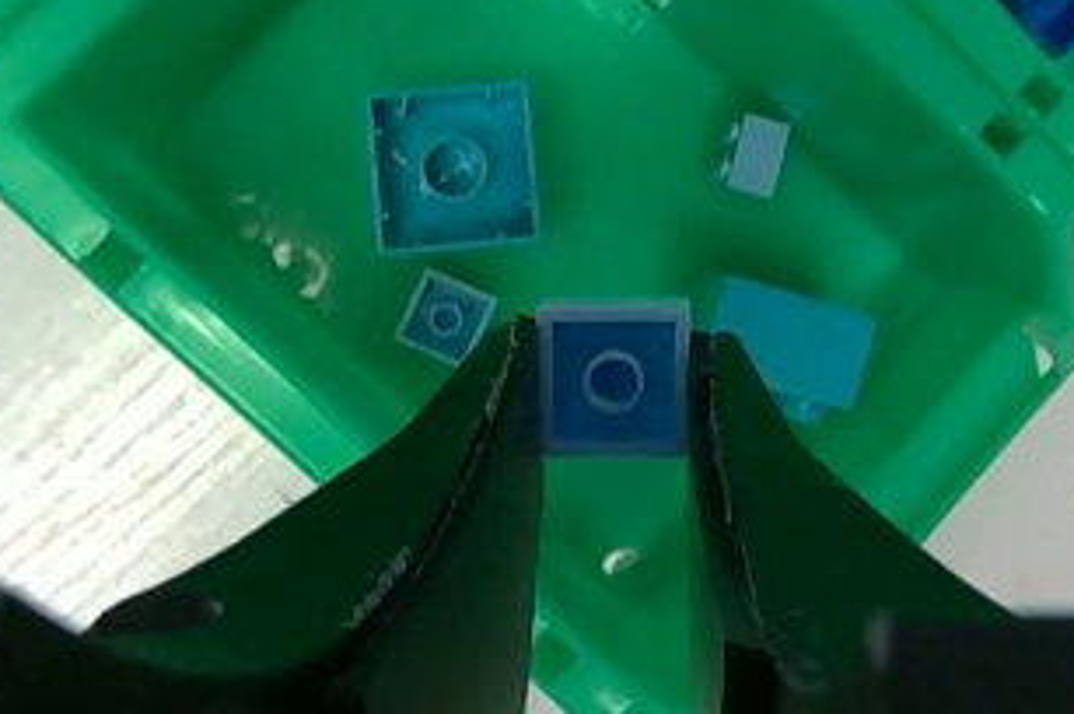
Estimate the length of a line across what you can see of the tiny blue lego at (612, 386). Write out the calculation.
Real size ≈ 1.6 cm
Opposite edges: (612, 306), (612, 453)
Size in the image = 453 − 306 = 147 px
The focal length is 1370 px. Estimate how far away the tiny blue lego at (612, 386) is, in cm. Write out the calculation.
Distance from the camera = focal length × real size / size in the image = 1370 × 1.6 / 147 = 14.9 cm
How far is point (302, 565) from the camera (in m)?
0.082
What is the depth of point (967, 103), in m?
0.228
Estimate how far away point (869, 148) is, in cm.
26.7
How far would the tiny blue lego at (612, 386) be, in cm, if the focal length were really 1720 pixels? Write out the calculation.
Distance from the camera = focal length × real size / size in the image = 1720 × 1.6 / 147 = 18.7 cm
